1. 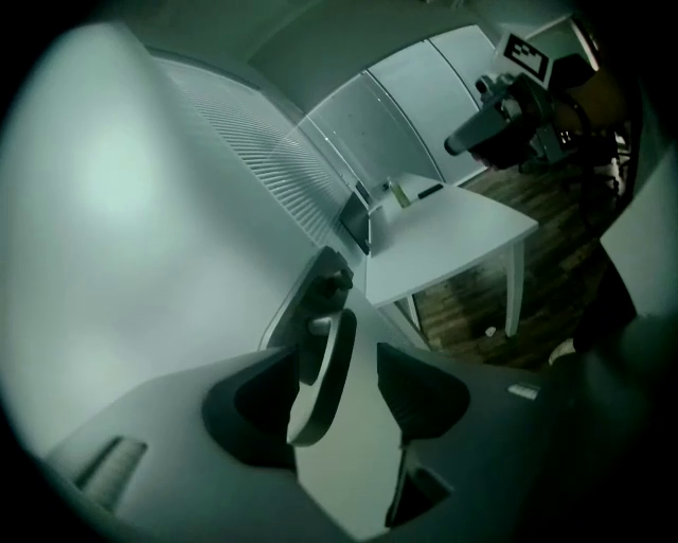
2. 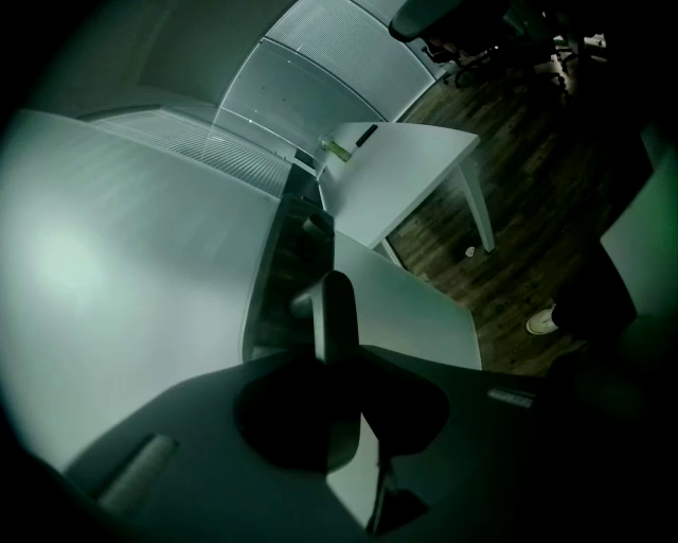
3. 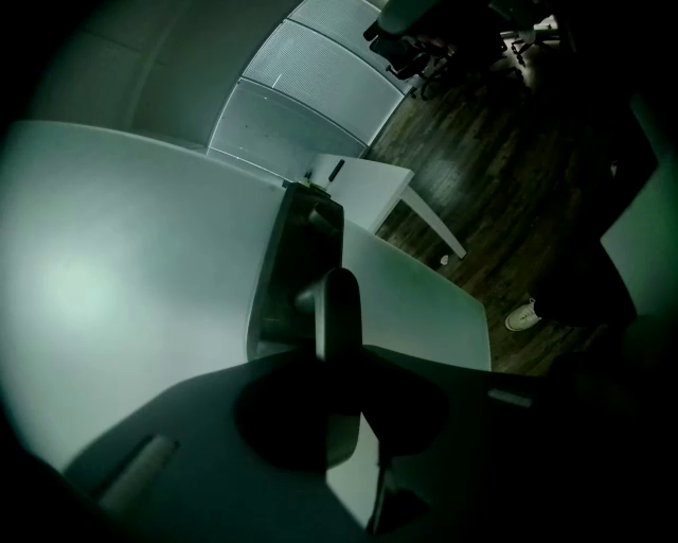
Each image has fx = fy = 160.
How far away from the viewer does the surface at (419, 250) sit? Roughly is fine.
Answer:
Roughly 45 inches
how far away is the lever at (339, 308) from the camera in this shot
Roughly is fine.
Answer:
Roughly 3 inches
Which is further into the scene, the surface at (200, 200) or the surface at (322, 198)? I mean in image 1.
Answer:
The surface at (322, 198)
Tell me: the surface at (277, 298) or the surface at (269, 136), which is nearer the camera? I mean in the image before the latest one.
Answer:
The surface at (277, 298)
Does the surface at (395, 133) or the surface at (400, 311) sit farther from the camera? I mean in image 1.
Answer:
The surface at (395, 133)
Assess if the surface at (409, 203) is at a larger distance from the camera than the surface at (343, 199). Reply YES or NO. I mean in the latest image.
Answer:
NO
